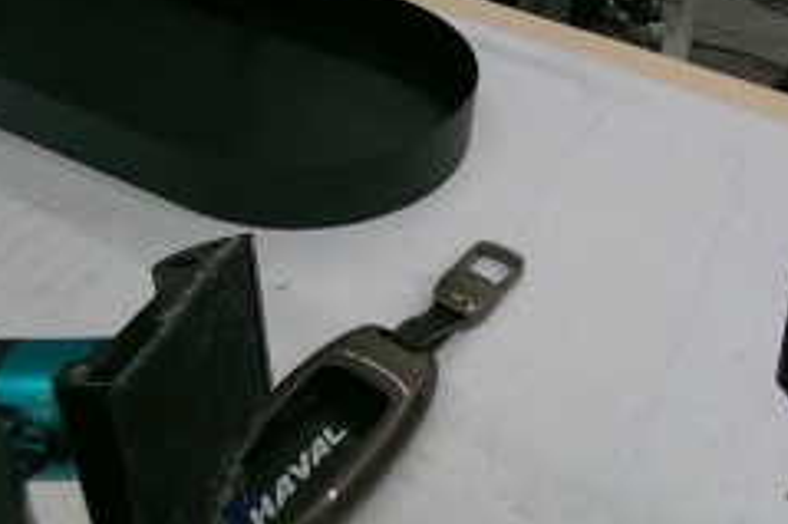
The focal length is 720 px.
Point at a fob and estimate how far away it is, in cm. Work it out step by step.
Position in the image: (344, 410)
Edge pixels: (301, 368), (401, 449)
Span in pixels = √((401 - 301)² + (449 - 368)²) = 129 px
True span ≈ 3.8 cm
Distance = focal length · true span / span in pixels = 720 · 3.8 / 129 = 21.2 cm
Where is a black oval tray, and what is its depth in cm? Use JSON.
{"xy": [252, 87], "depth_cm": 33.9}
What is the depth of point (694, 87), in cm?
39.4
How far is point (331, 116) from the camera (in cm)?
32.8
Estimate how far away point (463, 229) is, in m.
0.284
